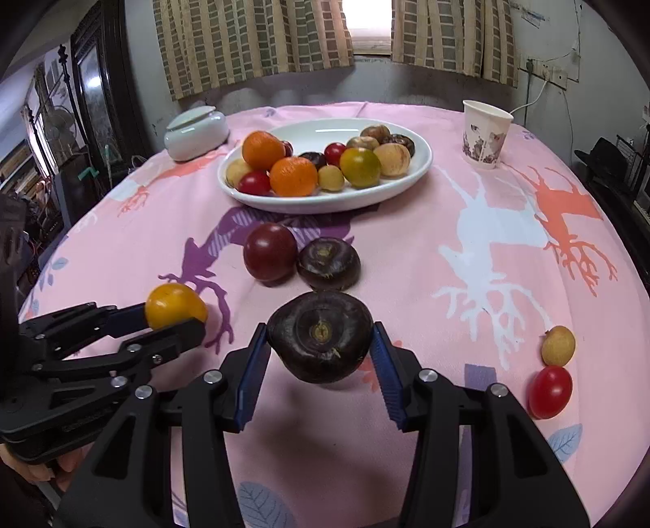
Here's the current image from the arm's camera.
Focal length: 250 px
The true width of the dark purple-brown fruit at 321,334 is 46 millimeters.
